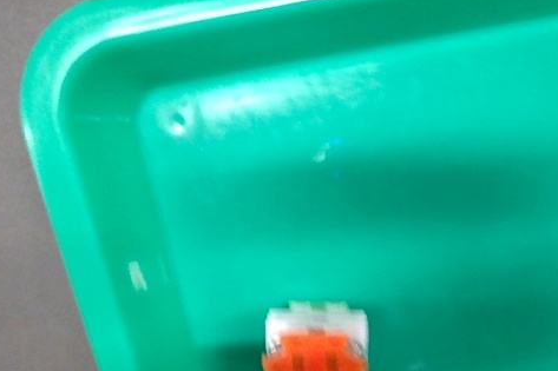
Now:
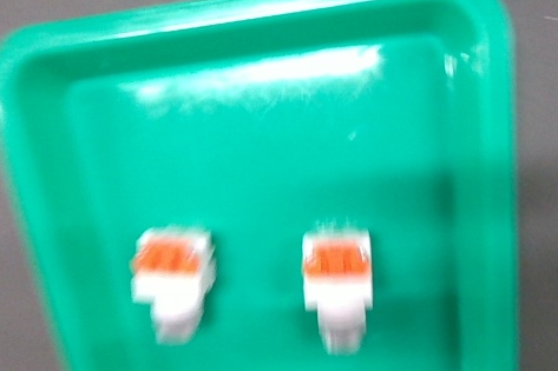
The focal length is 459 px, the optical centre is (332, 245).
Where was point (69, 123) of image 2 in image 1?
[142, 151]
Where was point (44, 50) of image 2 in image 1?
[119, 35]
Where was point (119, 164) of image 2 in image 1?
[218, 209]
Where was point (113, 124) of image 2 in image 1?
[210, 150]
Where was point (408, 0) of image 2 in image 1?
out of view
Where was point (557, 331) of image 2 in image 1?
out of view
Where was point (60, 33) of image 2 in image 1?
[148, 6]
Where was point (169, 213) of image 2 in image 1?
[292, 278]
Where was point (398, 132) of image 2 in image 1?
out of view
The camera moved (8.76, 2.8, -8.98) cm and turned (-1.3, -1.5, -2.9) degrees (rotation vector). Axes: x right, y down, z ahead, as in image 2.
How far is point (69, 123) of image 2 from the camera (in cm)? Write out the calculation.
In image 1: (142, 151)
Lens distortion: small
Without the rotation = (142, 151) rotated by (1.3, 1.5, 2.9) degrees = (160, 132)
Parallax in x = 160 - 69 = 91 px
Pixels from centre = 160 - 332 = -172 px
Depth = (focal length · move right - pixels from centre · move ahead) / parallax = (459 · 8.76 - (-172) · (-8.98)) / 91 = (4020.84 - 1544.56) / 91 = 2476.28 / 91 = 27.2 cm
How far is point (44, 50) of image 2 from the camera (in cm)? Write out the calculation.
In image 1: (119, 35)
Lens distortion: small
Without the rotation = (119, 35) rotated by (1.3, 1.5, 2.9) degrees = (142, 15)
Parallax in x = 142 - 44 = 98 px
Pixels from centre = 142 - 332 = -190 px
Depth = (focal length · move right - pixels from centre · move ahead) / parallax = (459 · 8.76 - (-190) · (-8.98)) / 98 = (4020.84 - 1706.2) / 98 = 2314.64 / 98 = 23.6 cm
